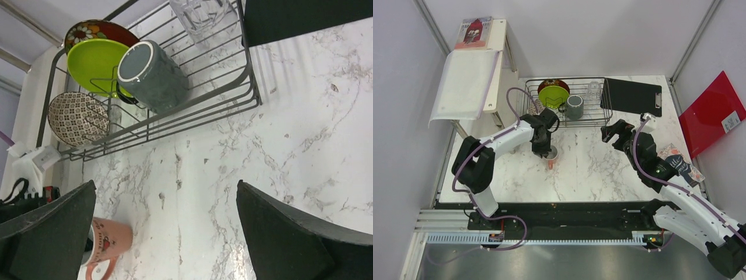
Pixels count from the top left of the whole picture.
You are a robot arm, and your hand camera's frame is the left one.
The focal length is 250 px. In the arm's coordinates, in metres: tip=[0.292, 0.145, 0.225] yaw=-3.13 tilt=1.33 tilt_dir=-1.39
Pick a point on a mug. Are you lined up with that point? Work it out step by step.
Mug: at (156, 76)
Where the gripper would land if it went straight down: (264, 224)
Offset right in the image: about -0.093 m
Offset up in the image: about 0.207 m
Image right, in the arm's axes = (cos(yaw), sin(yaw)) = (cos(-3.13), sin(-3.13)) = (-1.000, -0.012)
Image up, in the arm's axes = (-sin(yaw), cos(yaw)) = (0.012, -1.000)
Move = offset right * image right + offset up * image up = -0.093 * (-1.000, -0.012) + 0.207 * (0.012, -1.000) = (0.095, -0.206) m
Target = tip + move = (0.292, 0.145) + (0.095, -0.206) = (0.387, -0.061) m
Length of the move = sqrt(0.095^2 + (-0.206)^2) = 0.227 m
Lined up (within 0.02 m)? 0.227 >= 0.02, so no
